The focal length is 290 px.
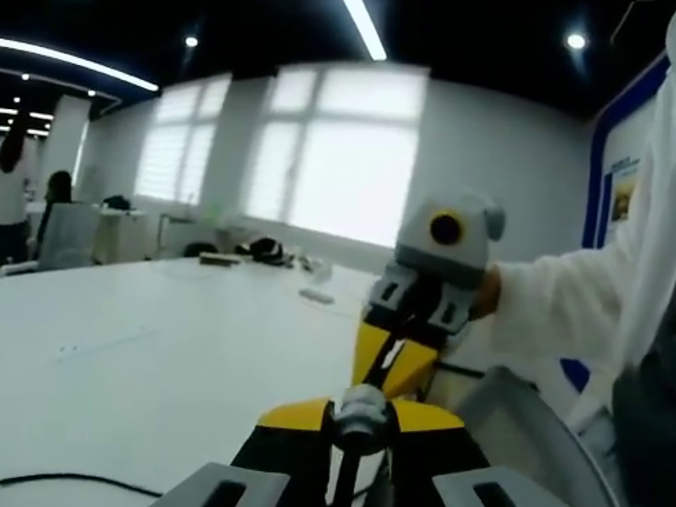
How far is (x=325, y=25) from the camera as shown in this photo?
218.8 cm

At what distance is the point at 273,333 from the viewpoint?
778 millimetres

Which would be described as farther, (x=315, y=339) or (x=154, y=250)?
(x=154, y=250)

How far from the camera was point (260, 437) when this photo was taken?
72 mm

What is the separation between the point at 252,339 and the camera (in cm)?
71.3

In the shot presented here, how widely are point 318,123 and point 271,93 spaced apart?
73.1cm

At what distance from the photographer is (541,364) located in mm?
2098

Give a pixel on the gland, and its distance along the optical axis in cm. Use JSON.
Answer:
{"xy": [358, 413], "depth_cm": 9.5}

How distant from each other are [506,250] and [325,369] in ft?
6.791

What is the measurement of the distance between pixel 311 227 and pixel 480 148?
1.656 metres

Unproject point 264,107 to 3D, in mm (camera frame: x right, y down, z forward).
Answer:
(-799, -1566, 2786)

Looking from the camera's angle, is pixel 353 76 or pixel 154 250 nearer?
pixel 353 76

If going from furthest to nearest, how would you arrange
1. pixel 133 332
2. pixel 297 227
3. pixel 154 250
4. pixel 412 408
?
pixel 154 250 → pixel 297 227 → pixel 133 332 → pixel 412 408

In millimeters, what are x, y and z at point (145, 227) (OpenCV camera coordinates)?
(-2260, -336, 2895)

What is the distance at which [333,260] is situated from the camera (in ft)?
8.644

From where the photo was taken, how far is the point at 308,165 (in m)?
2.657

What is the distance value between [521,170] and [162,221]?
3.657 metres

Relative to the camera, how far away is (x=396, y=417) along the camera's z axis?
0.090 m
